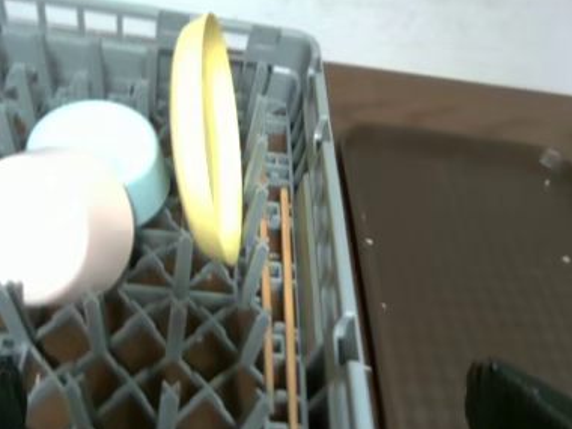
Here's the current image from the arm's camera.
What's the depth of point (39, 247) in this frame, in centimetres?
Approx. 30.1 centimetres.

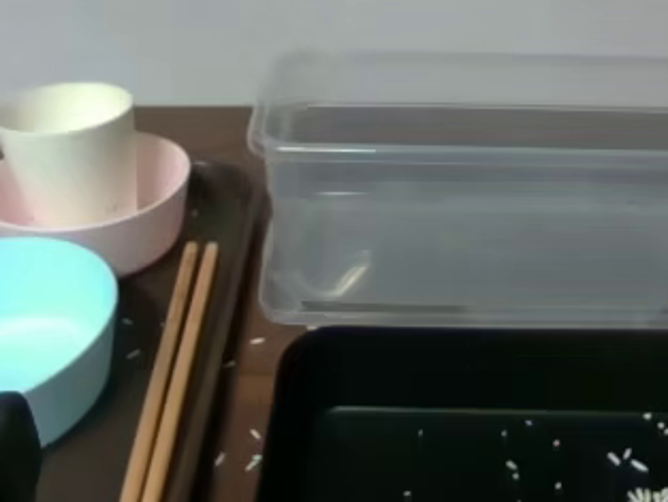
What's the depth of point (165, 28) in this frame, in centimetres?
Approx. 58.4 centimetres.

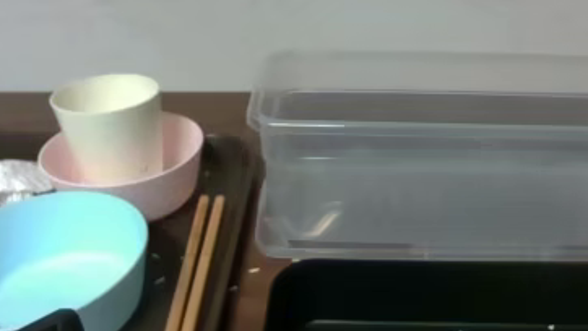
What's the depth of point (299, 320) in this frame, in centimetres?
Approx. 31.0 centimetres.

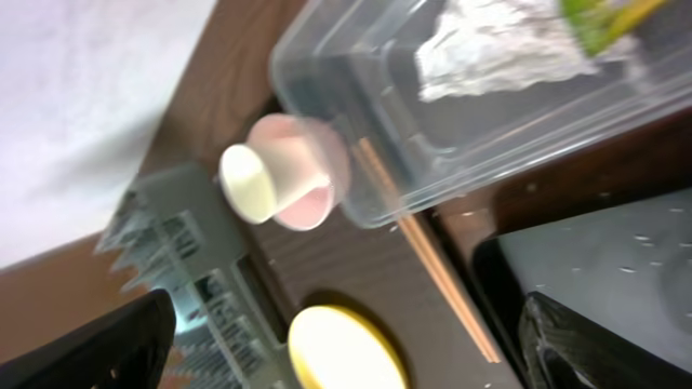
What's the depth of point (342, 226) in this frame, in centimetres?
Approx. 39.3 centimetres.

